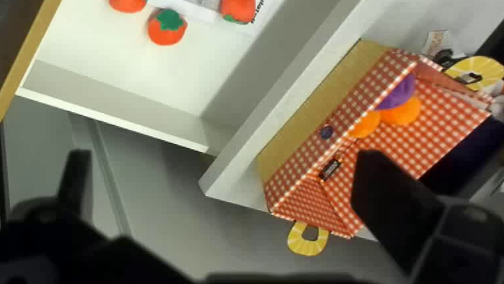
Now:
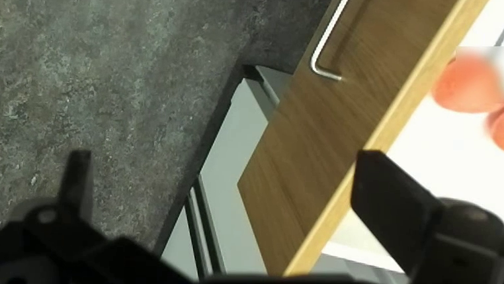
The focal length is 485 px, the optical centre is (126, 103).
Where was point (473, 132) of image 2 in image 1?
[136, 28]
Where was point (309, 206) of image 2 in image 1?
[9, 60]
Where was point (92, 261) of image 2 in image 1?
on the gripper
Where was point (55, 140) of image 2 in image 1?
out of view
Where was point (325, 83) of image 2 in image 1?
out of view
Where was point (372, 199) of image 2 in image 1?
on the gripper
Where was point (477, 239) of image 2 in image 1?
on the gripper
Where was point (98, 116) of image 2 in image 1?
out of view
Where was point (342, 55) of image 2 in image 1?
out of view
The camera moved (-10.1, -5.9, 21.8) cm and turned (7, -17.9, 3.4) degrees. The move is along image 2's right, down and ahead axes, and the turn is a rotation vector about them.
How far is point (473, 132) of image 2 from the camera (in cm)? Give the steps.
Same point in image 1: (136, 28)
Lens distortion: small
Without the rotation = (136, 28) rotated by (-7, 17.9, -3.4) degrees = (290, 81)
Shift in x = 290 - 473 = -183 px
Pixels from centre = 290 - 126 = 164 px
Depth = (focal length * move right - pixels from centre * move ahead) / shift = (485 * (-10.1) - 164 * 21.8) / (-183) = (-4898.5 - 3575.2) / (-183) = -8473.7 / (-183) = 46.3 cm
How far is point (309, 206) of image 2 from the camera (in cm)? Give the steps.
Same point in image 1: (9, 60)
Lens distortion: small
Without the rotation = (9, 60) rotated by (-7, 17.9, -3.4) degrees = (162, 123)
Shift in x = 162 - 309 = -147 px
Pixels from centre = 162 - 126 = 36 px
Depth = (focal length * move right - pixels from centre * move ahead) / shift = (485 * (-10.1) - 36 * 21.8) / (-147) = (-4898.5 - 784.8) / (-147) = -5683.3 / (-147) = 38.7 cm
